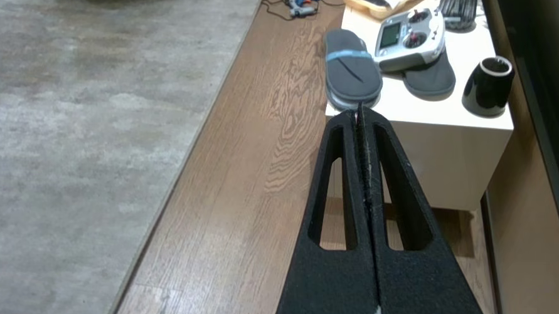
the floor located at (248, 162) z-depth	127 centimeters
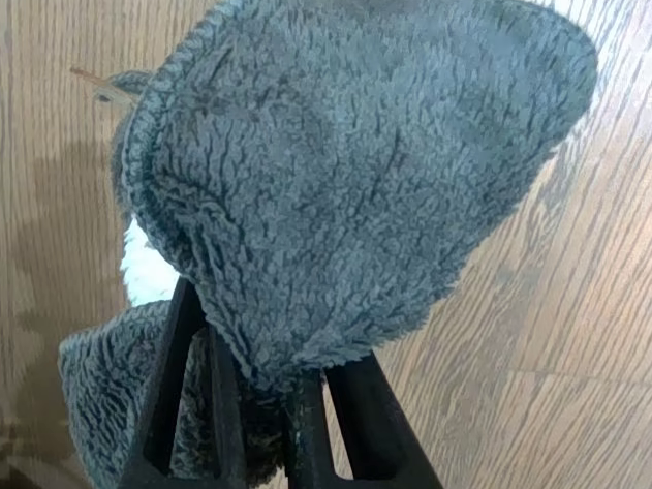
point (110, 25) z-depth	41 centimeters
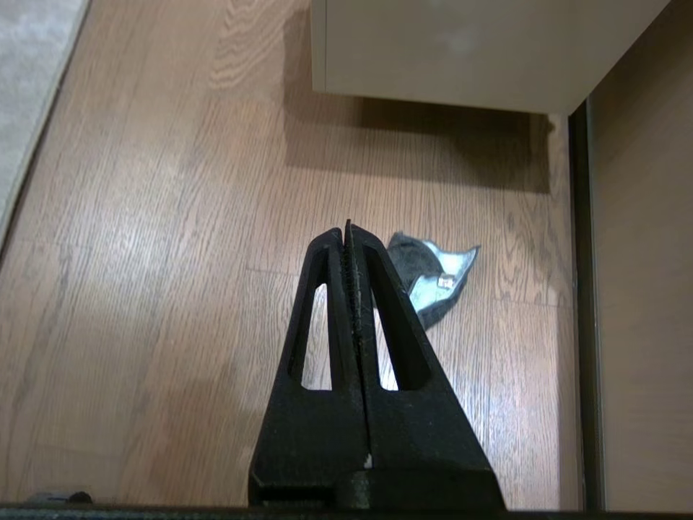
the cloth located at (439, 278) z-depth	68 centimeters
